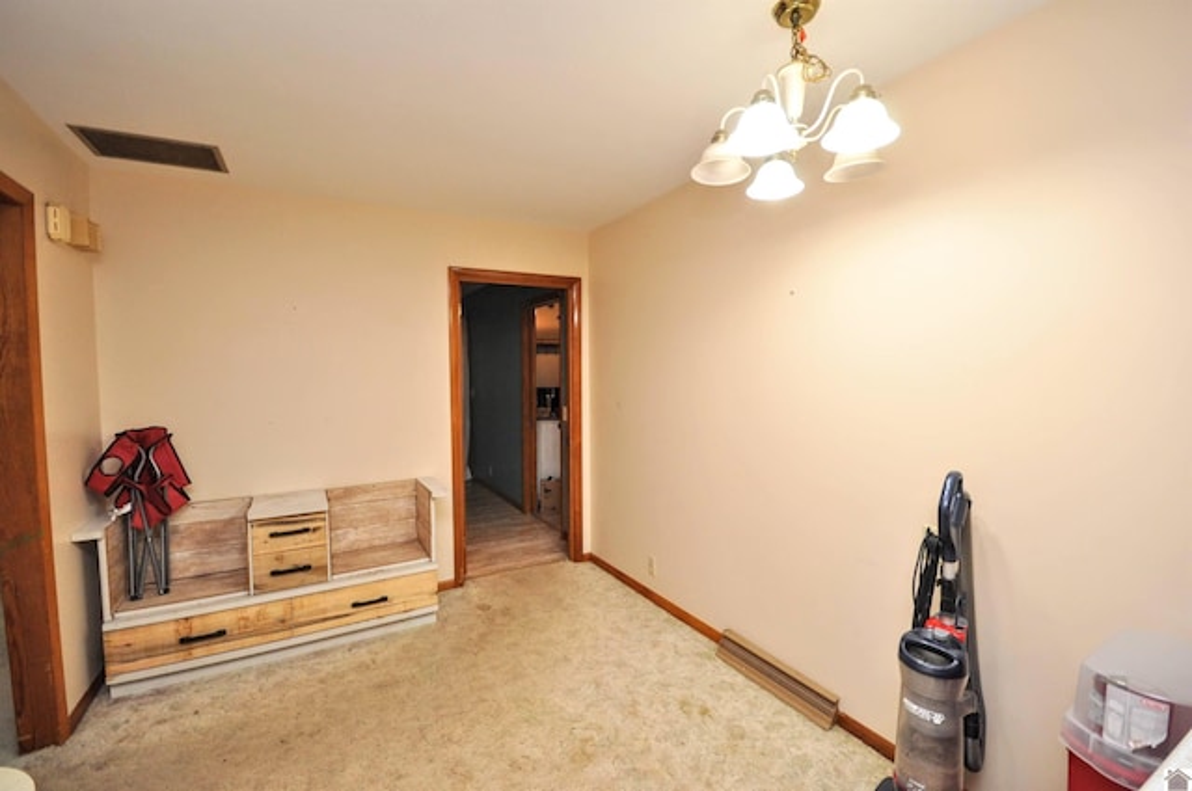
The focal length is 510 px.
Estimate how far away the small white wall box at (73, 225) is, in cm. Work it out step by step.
Edges: (45, 219), (100, 237)
Real size ~ 25.9 cm
Apparent size = sqrt((100 - 45)**2 + (237 - 219)**2) = 58 px
Distance from the camera = focal length * real size / apparent size = 510 * 25.9 / 58 = 227.7 cm
